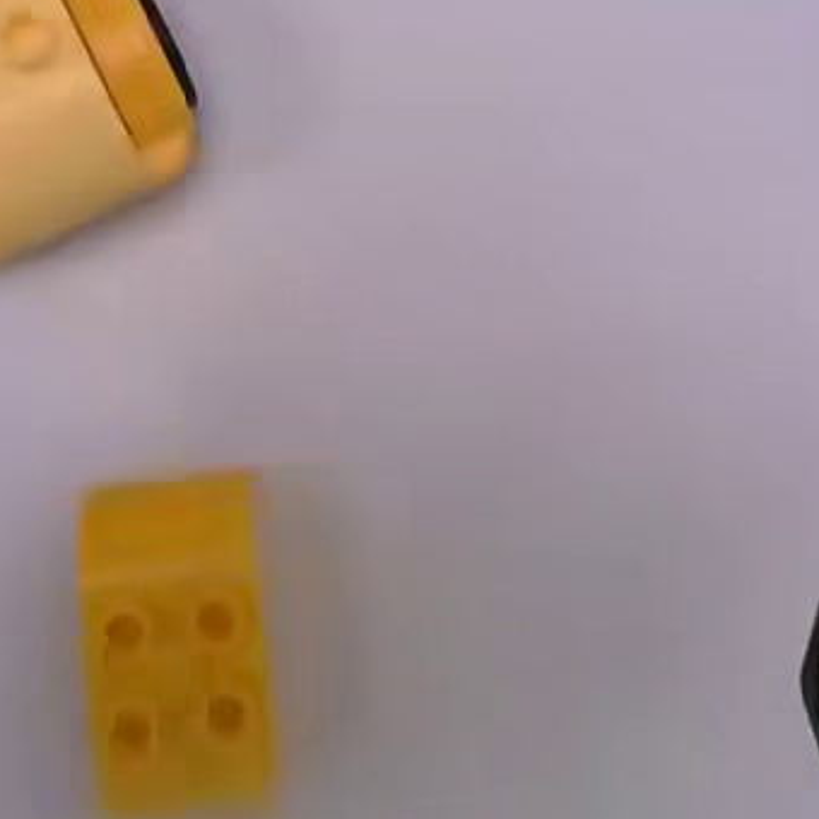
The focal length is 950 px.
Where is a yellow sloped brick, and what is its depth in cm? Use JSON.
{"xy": [177, 651], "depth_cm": 16.0}
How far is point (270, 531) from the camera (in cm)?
18.6
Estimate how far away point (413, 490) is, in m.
0.189
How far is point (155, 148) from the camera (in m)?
0.167
